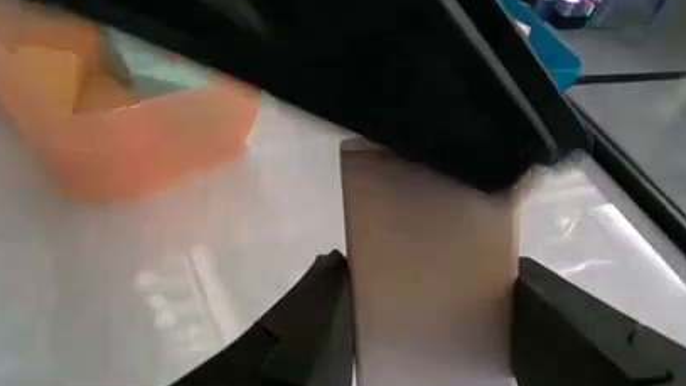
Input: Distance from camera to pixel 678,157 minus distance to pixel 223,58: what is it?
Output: 2.268 meters.
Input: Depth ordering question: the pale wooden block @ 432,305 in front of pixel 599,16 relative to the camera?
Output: Yes.
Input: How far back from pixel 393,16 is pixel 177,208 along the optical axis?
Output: 0.225 meters.
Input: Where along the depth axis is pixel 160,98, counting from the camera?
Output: 0.268 meters.
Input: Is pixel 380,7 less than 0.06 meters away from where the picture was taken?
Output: No.
